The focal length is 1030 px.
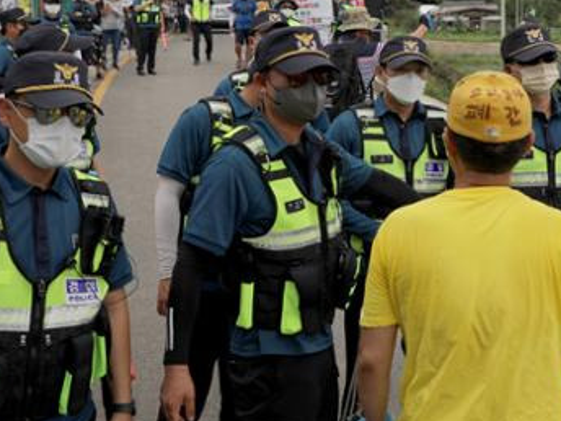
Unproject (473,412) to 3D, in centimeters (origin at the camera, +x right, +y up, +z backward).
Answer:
(49, -51, -258)

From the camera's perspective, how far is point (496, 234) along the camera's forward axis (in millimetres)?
2537

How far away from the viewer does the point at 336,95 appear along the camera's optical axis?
35.4 ft

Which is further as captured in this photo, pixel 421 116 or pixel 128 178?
pixel 128 178

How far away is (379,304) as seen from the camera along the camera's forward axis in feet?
8.96

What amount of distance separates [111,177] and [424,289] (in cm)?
944

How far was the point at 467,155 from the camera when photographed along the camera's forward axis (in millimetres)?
2685

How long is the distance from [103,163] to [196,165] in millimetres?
8083

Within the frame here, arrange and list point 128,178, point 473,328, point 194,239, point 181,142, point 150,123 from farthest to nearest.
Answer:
point 150,123 > point 128,178 > point 181,142 > point 194,239 > point 473,328

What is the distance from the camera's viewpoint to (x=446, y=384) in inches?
103

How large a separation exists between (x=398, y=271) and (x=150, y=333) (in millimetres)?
4362

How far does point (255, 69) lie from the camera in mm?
3880

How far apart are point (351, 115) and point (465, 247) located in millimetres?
2514

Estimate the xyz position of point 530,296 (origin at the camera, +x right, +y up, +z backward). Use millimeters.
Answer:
(621, -213, -2537)

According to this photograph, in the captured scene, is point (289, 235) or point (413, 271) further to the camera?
point (289, 235)

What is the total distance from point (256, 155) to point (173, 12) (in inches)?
1651

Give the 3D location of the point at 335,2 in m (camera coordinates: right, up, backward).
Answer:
(0.98, 3.75, -18.43)

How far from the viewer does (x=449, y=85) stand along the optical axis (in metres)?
22.2

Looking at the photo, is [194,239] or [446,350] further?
[194,239]

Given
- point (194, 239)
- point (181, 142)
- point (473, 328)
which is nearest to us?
point (473, 328)

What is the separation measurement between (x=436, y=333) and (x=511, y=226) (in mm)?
330

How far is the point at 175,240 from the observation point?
4.45m

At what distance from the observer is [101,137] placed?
46.7 feet
